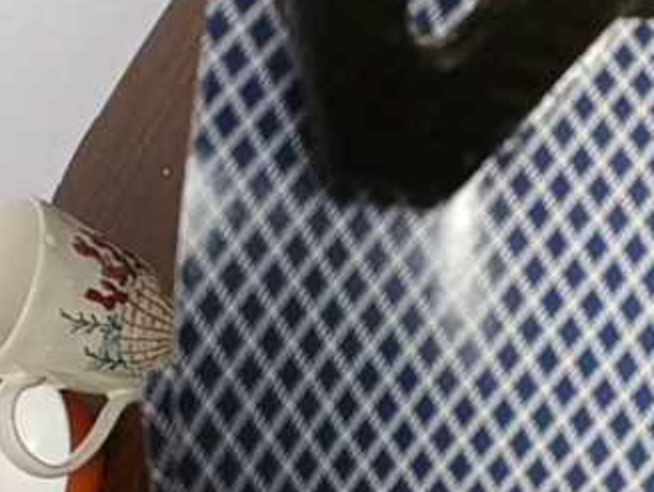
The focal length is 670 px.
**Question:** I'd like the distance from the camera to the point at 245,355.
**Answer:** 2.5 in

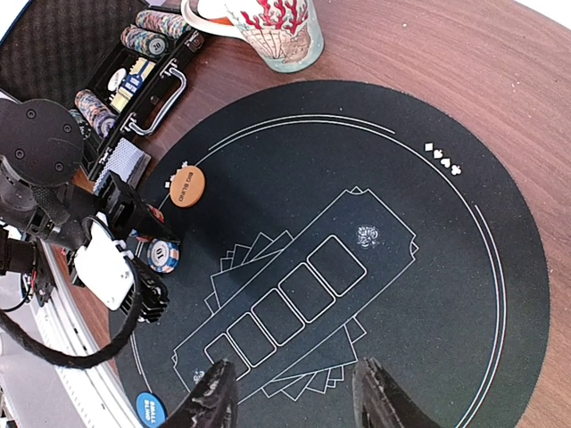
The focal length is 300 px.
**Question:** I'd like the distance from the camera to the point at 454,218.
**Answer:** 9.0 in

